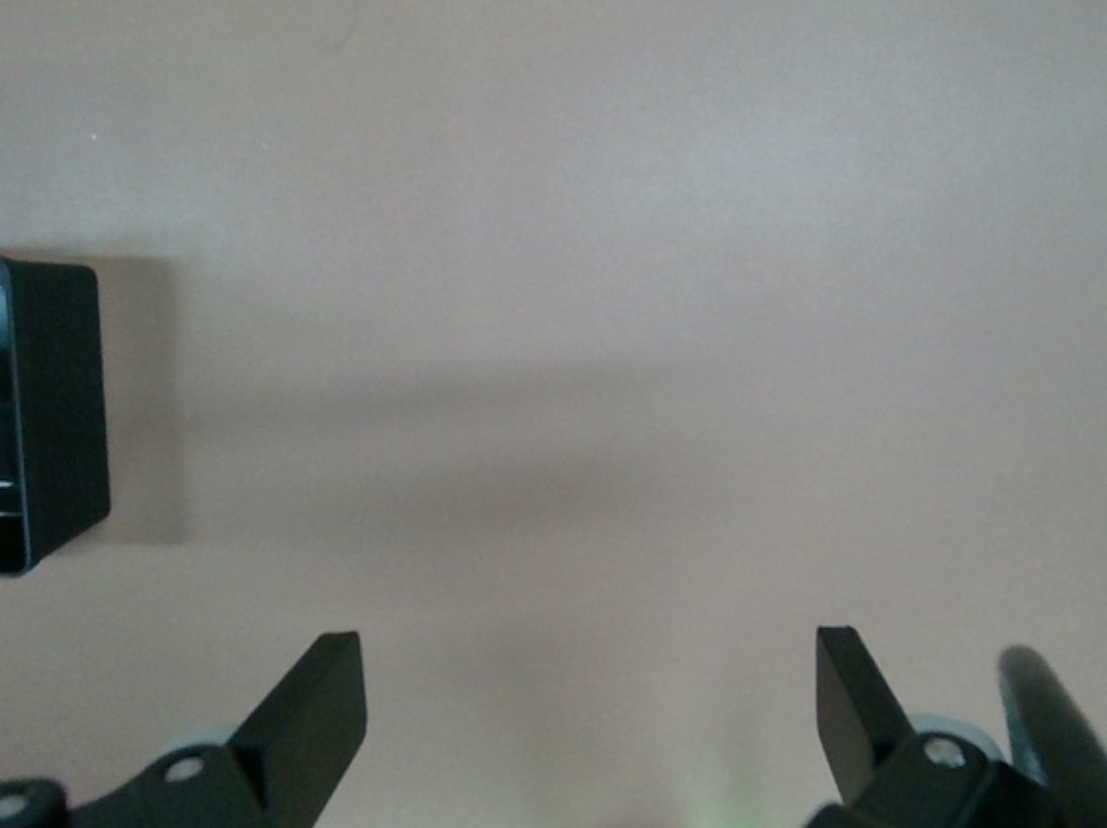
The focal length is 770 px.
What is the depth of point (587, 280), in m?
0.64
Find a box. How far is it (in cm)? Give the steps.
Location: (50, 414)
Edge pixels: (55, 265), (55, 551)
Span in pixels = 551 - 265 = 286 px
Real span ≈ 22.4 cm
Depth = focal length · real span / span in pixels = 770 · 22.4 / 286 = 60.3 cm
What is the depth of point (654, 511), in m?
0.66
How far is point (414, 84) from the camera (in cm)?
62.0
